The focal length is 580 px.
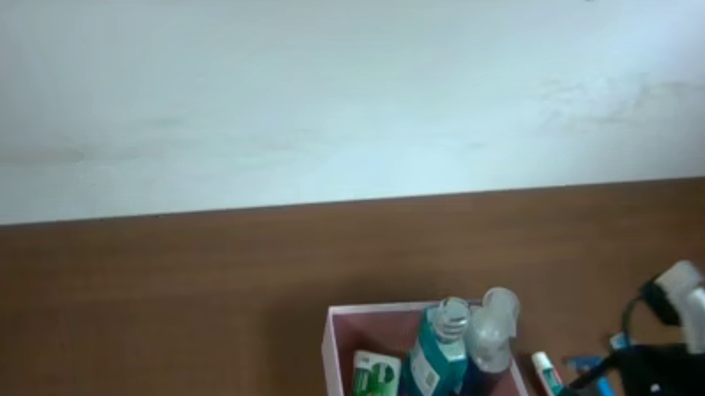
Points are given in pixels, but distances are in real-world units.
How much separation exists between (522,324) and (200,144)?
1.622ft

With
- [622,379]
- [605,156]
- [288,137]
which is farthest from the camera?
[605,156]

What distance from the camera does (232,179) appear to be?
0.829 m

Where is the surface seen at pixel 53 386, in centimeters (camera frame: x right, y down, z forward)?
(-35.3, 22.3, 63.1)

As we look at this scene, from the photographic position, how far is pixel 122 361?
667mm

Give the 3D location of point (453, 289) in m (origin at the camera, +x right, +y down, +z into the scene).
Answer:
(0.136, 0.126, 0.808)

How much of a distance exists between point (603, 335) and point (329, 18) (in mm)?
537

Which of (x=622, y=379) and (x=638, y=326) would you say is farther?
(x=638, y=326)

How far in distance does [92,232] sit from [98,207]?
0.123 ft

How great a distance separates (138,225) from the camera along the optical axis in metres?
0.822

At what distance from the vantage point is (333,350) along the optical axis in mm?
615

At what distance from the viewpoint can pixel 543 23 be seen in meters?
0.767

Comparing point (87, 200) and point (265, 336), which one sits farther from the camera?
point (87, 200)

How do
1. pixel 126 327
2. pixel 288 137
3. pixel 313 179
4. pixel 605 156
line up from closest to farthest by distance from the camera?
pixel 126 327 → pixel 288 137 → pixel 313 179 → pixel 605 156

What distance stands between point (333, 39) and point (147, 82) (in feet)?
0.774

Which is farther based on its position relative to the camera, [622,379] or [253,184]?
[253,184]

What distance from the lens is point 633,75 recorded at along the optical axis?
0.861 metres

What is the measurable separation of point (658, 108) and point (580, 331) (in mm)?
369

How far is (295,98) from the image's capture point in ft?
2.493

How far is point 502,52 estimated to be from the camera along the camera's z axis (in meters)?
0.783

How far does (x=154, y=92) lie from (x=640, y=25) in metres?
0.636

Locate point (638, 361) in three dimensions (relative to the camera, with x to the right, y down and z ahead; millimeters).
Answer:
(232, 135, 491)

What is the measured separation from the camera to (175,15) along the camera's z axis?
0.649 metres
